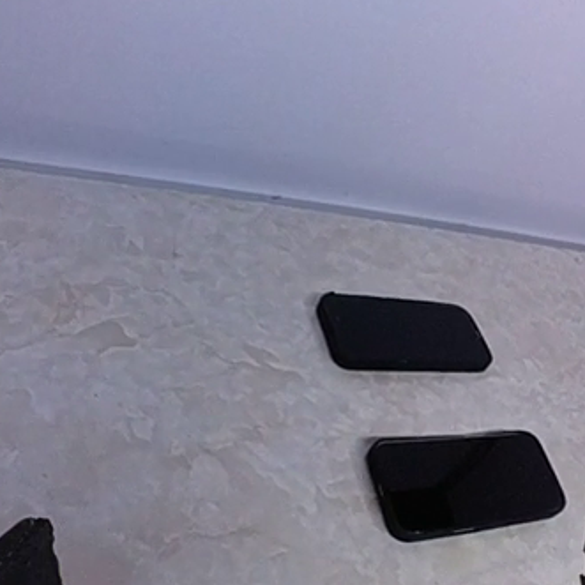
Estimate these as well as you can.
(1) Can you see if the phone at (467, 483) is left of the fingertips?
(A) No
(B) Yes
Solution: A
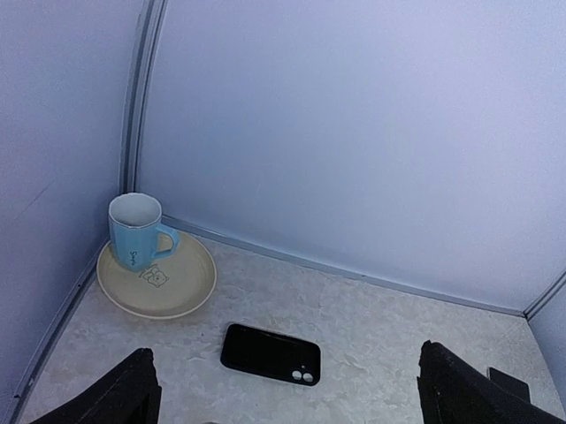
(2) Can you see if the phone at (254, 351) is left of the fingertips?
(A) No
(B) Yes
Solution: B
